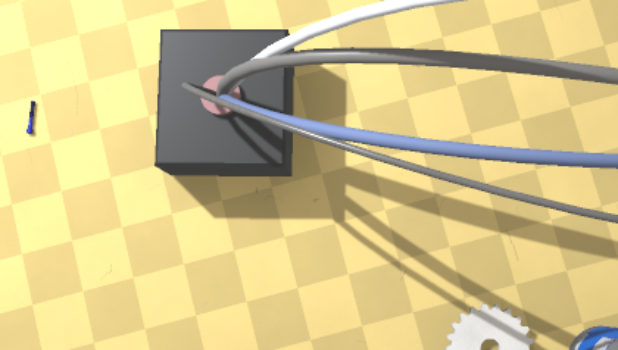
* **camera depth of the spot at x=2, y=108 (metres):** 0.64
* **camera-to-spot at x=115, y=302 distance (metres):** 0.61
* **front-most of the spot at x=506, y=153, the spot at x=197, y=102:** spot at x=506, y=153
